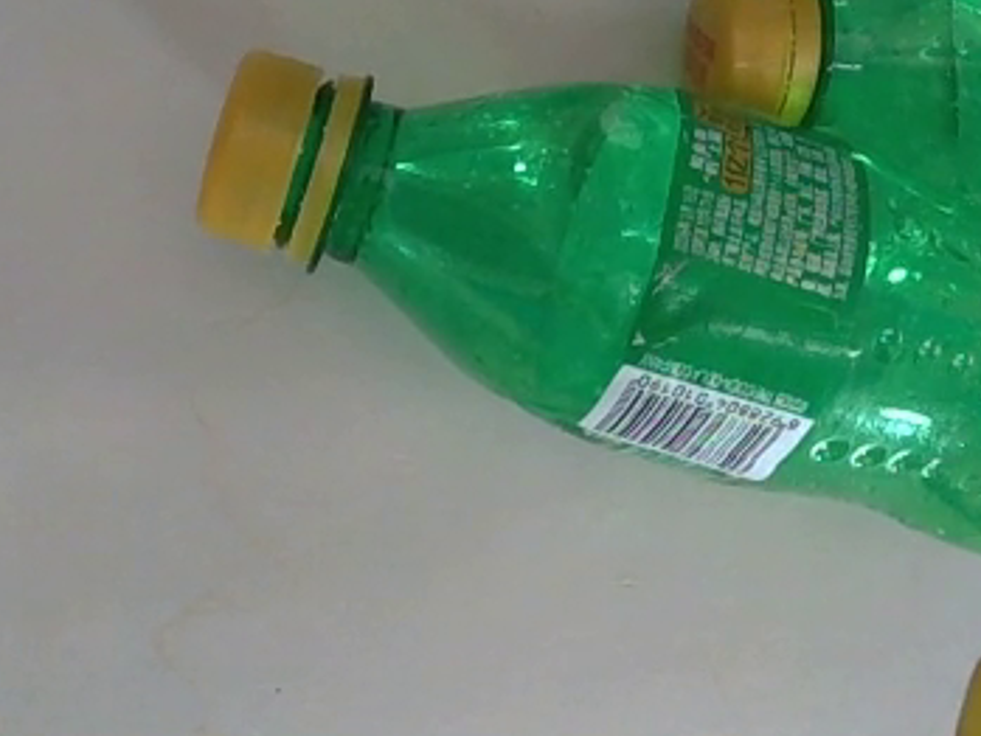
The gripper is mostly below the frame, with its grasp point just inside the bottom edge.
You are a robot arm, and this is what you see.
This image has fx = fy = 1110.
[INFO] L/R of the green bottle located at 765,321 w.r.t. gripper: right
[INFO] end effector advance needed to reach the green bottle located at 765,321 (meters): 0.070
